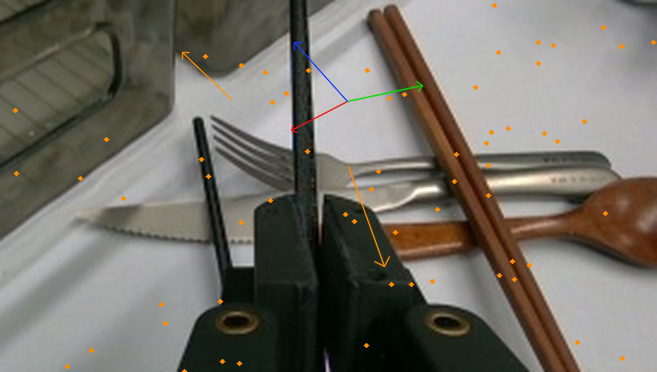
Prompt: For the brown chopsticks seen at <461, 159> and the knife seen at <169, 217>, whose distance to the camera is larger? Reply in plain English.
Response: Of the brown chopsticks seen at <461, 159> and the knife seen at <169, 217>, the camera is farther from the brown chopsticks.

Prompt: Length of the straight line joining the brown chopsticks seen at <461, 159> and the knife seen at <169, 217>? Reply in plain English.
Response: The distance of the brown chopsticks seen at <461, 159> from the knife seen at <169, 217> is about 12.2 cm.

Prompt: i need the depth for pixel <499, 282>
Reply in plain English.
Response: Measured from the camera, pixel <499, 282> is 19.1 cm away.

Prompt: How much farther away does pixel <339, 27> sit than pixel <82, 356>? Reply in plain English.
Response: Along the optical axis, pixel <339, 27> is offset behind pixel <82, 356> by 13.6 cm.

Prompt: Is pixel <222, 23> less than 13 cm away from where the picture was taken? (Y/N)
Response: N

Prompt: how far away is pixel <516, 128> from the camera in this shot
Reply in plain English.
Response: In camera coordinates, pixel <516, 128> has a depth of 26.8 cm.

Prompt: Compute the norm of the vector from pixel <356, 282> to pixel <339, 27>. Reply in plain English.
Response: The estimated distance from pixel <339, 27> to pixel <356, 282> is 23.3 cm.

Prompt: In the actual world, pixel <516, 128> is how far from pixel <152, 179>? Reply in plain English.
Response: In the real scene, pixel <516, 128> and pixel <152, 179> are separated by 17.6 cm, point to point.

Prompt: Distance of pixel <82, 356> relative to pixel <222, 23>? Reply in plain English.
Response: A string stretched from pixel <222, 23> to pixel <82, 356> would measure 14.2 cm.

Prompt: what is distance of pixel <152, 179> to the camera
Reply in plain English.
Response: Relative to the camera, pixel <152, 179> sits at a depth of 19.8 cm.

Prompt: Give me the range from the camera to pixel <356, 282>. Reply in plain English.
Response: Measured from the camera, pixel <356, 282> is 7.8 cm away.

